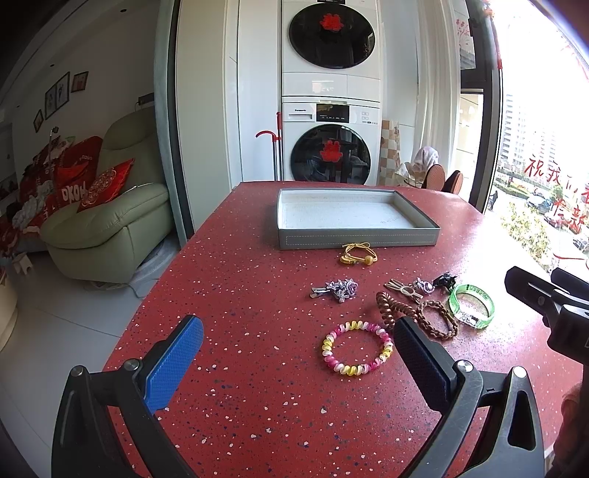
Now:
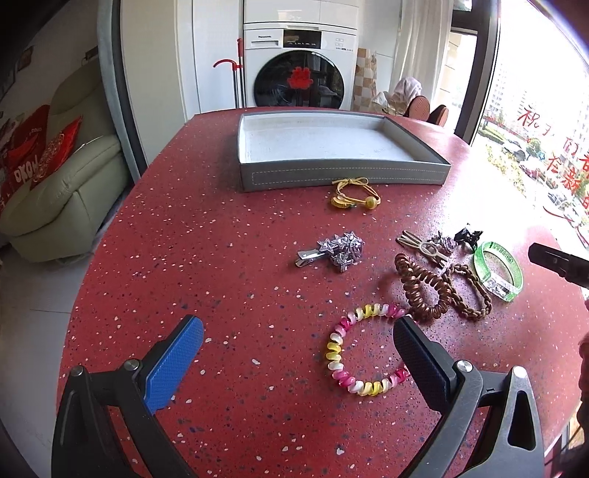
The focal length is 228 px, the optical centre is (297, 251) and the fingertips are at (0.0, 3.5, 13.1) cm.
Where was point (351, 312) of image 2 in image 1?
[342, 324]
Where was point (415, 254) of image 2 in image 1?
[397, 294]
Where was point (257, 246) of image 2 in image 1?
[285, 284]
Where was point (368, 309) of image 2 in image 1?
[354, 324]
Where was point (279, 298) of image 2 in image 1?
[297, 314]
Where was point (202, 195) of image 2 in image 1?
[249, 248]
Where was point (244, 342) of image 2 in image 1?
[270, 336]
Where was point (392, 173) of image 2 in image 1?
[390, 238]
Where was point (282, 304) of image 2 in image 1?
[298, 318]
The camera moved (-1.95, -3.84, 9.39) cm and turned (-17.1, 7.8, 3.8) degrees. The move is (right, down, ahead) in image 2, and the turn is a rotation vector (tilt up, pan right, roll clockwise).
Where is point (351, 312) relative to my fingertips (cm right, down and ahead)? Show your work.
Match in image 1: (342, 324)
Lens distortion: small
Corrected for the turn = (342, 324) rotated by (17.1, -7.8, -3.8) degrees = (311, 251)
Parallax in y = 251 − 312 = -61 px
Pixels from centre = 251 − 251 = 0 px
Depth = (focal length × move down − pixels from centre × move ahead) ÷ parallax = (228 × (-3.84) − 0 × 9.39) ÷ (-61) = (-875.52 − 0) ÷ (-61) = -875.52 ÷ (-61) = 14.4 cm
Right of the camera ≈ 3.6 cm
Down from the camera ≈ 4.0 cm
From the fingertips = (right, down, depth) − fingertips = (3.6, 4.0, 14.4) − (0.0, 3.5, 13.1) = (3.6, 0.5, 1.3) cm
Is that point where the fingertips would close? maybe
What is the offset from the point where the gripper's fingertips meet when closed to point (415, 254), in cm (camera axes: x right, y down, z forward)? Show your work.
Match in image 1: (397, 294)
Lens distortion: large, but it has little effect on this depth
Corrected for the turn = (397, 294) rotated by (17.1, -7.8, -3.8) degrees = (361, 220)
Parallax in x = 361 − 415 = -54 px
Pixels from centre = 361 − 297 = 64 px
Depth = (focal length × move right − pixels from centre × move ahead) ÷ parallax = (228 × (-1.95) − 64 × 9.39) ÷ (-54) = (-444.6 − 600.96) ÷ (-54) = -1045.56 ÷ (-54) = 19.4 cm
Right of the camera ≈ 11.1 cm
Down from the camera ≈ 0.3 cm
From the fingertips = (right, down, depth) − fingertips = (11.1, 0.3, 19.4) − (0.0, 3.5, 13.1) = (11.1, -3.2, 6.3) cm
Is that point where the fingertips would close? no
